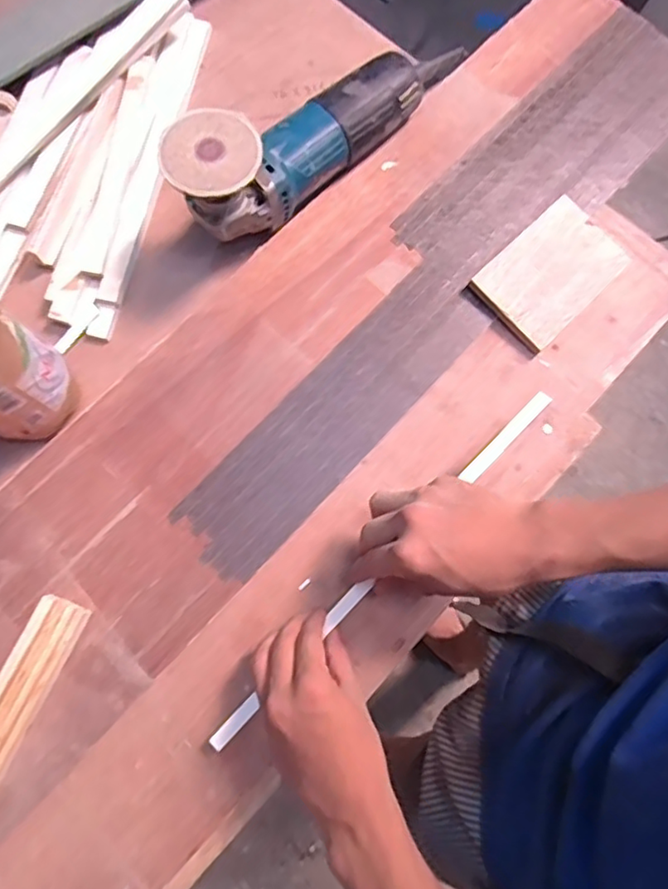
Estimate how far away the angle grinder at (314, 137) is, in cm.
52.1
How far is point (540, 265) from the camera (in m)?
0.535
